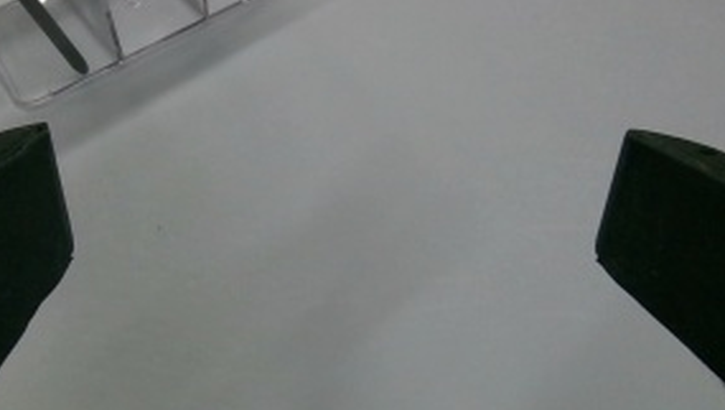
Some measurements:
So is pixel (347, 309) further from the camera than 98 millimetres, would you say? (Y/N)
Y
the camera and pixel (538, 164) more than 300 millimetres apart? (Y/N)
N
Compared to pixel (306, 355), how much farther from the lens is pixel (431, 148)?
~47 millimetres
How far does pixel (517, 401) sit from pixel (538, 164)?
~93 millimetres
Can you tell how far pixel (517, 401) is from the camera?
~179 millimetres
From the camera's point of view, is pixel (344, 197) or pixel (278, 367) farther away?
pixel (344, 197)
